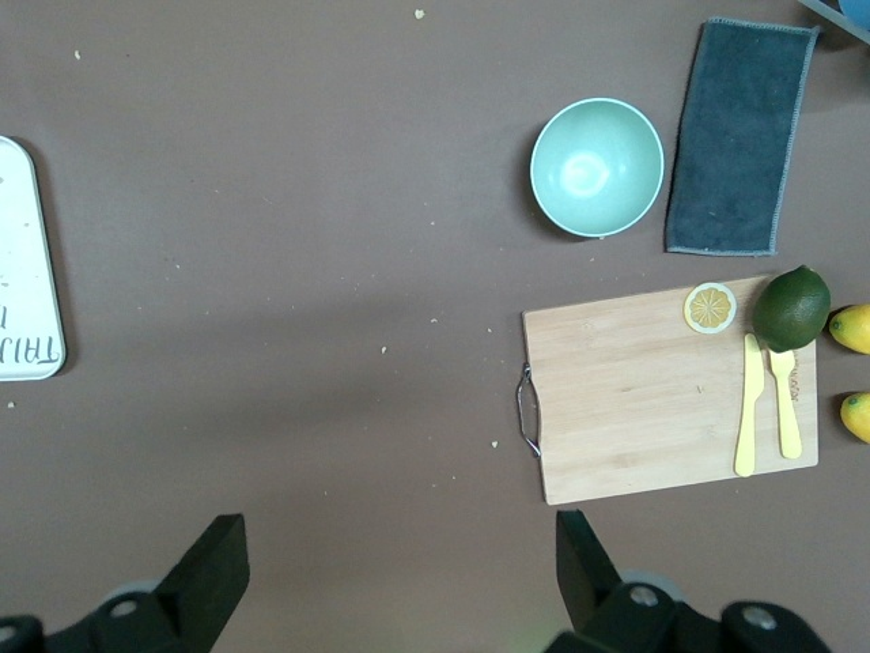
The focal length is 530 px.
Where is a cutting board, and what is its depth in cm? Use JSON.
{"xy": [639, 391], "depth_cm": 59.8}
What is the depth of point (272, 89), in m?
0.549
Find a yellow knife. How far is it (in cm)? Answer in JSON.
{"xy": [753, 363], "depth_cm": 59.3}
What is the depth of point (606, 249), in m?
0.581
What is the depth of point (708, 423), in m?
0.606
